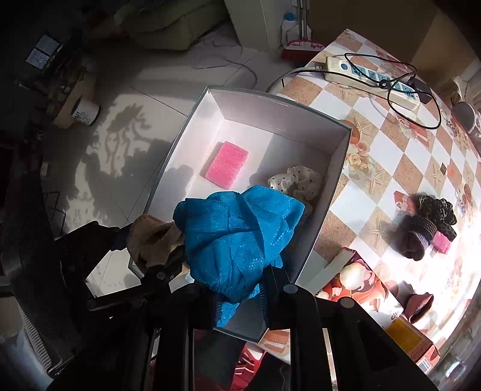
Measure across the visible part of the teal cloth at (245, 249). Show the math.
Actual size ≈ 5.5 cm
Endpoints: (189, 266), (292, 235)
Size in pixels = √((292 - 189)² + (266 - 235)²) = 108 px
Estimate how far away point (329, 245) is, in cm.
26.3
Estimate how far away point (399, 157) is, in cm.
24.2
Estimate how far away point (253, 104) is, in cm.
23.1
